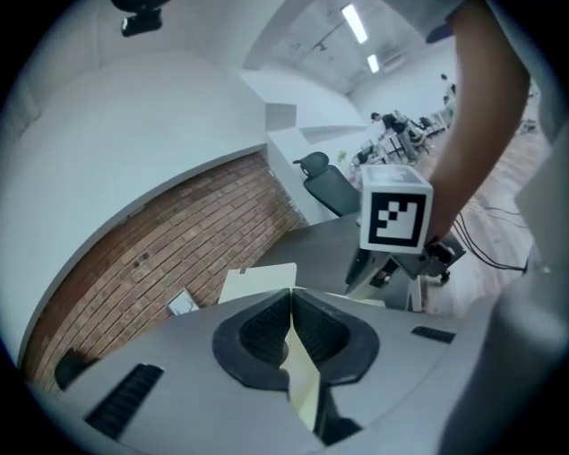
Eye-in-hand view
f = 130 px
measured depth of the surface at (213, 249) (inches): 28.7
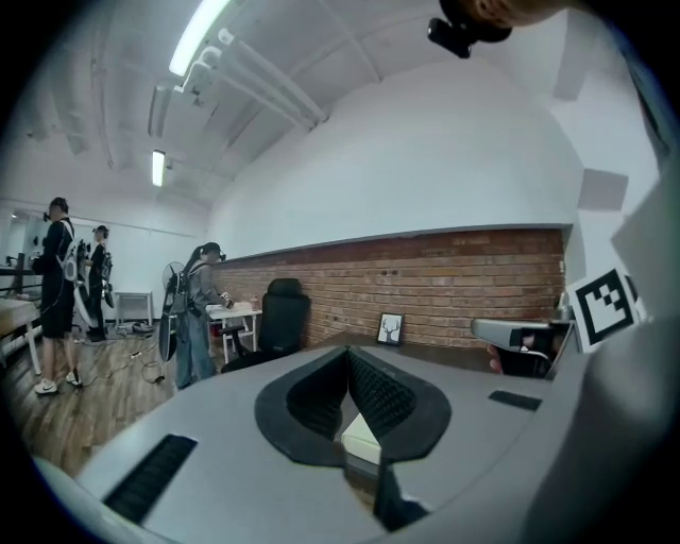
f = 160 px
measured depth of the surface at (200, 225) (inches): 123.3
